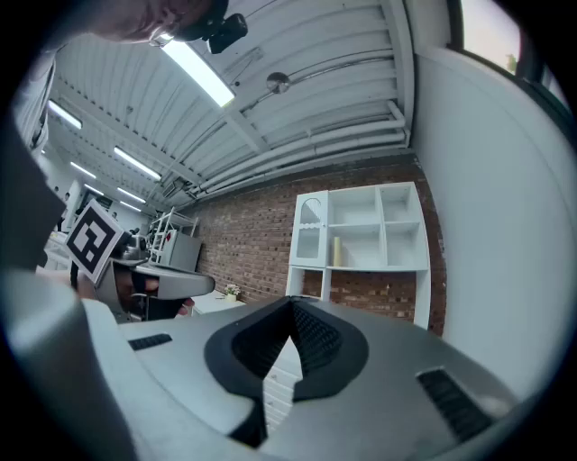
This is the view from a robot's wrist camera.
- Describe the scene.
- A wide fisheye view from a gripper shows a large room with a white ribbed ceiling, exposed pipes and long fluorescent lights. A white shelving unit stands against a brick wall, with a plain white wall to its right. A black-and-white square marker is visible on the left, and the gripper's dark ribbed fingers are in the foreground.
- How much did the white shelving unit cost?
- I can't tell the shelving unit's price from the photo.
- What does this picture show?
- It shows a gripper's view of a room with a white shelving unit in front of a brick wall, under a white ceiling with pipes and strip lights.
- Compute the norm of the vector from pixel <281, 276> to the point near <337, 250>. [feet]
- Roughly 2.4 feet.
